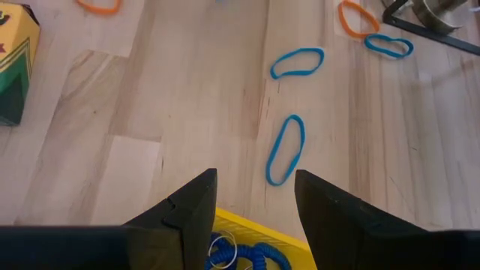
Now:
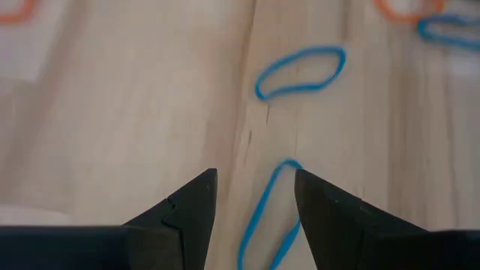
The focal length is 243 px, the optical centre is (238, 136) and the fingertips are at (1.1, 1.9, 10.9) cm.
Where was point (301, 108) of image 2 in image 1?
[298, 85]
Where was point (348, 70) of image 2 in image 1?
[325, 64]
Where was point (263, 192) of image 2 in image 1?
[278, 134]
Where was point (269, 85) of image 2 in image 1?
[279, 69]
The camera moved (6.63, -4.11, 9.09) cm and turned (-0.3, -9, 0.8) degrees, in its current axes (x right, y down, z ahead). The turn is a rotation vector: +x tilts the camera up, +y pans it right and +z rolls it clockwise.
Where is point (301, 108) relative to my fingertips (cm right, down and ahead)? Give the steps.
Same point in image 1: (298, 85)
Lens distortion: small
Corrected for the turn = (298, 85) rotated by (0.3, 9, -0.8) degrees = (340, 80)
Parallax in x = 340 - 301 = 39 px
Pixels from centre = 340 - 238 = 102 px
Depth = (focal length * move right - pixels from centre * move ahead) / parallax = (243 * 6.63 - 102 * 9.09) / 39 = (1611.09 - 927.18) / 39 = 683.91 / 39 = 17.5 cm
Right of the camera = (x - centre x) * depth / focal length = (301 - 238) * 17.5 / 243 = 4.5 cm
Down from the camera = (y - centre y) * depth / focal length = (108 - 136) * 17.5 / 243 = -2.0 cm
From the fingertips = (right, down, depth) - fingertips = (4.5, -2.0, 17.5) - (1.1, 1.9, 10.9) = (3.4, -3.9, 6.6) cm
Between the fingers? no
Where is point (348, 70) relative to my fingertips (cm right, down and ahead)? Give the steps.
Same point in image 1: (325, 64)
Lens distortion: small
Corrected for the turn = (325, 64) rotated by (0.3, 9, -0.8) degrees = (370, 56)
Parallax in x = 370 - 348 = 22 px
Pixels from centre = 370 - 238 = 132 px
Depth = (focal length * move right - pixels from centre * move ahead) / parallax = (243 * 6.63 - 132 * 9.09) / 22 = (1611.09 - 1199.88) / 22 = 411.21 / 22 = 18.7 cm
Right of the camera = (x - centre x) * depth / focal length = (348 - 238) * 18.7 / 243 = 8.5 cm
Down from the camera = (y - centre y) * depth / focal length = (70 - 136) * 18.7 / 243 = -5.1 cm
From the fingertips = (right, down, depth) - fingertips = (8.5, -5.1, 18.7) - (1.1, 1.9, 10.9) = (7.4, -7.0, 7.8) cm
Between the fingers? no
